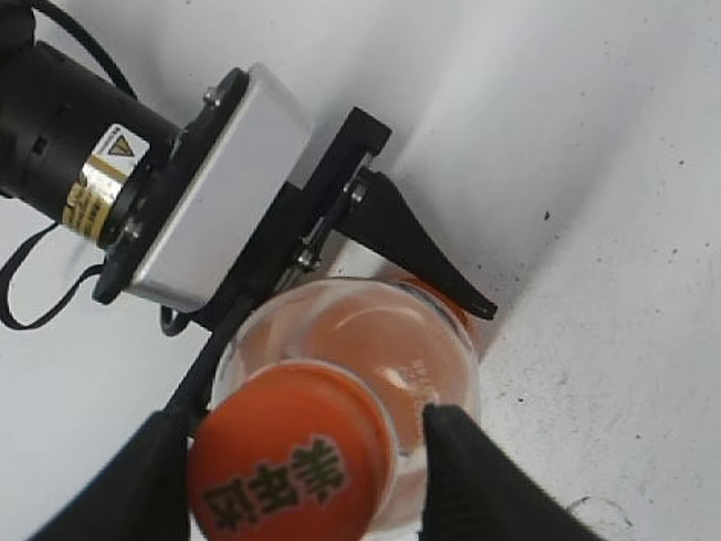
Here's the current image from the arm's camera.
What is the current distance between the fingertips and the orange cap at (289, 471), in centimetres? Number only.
1.7
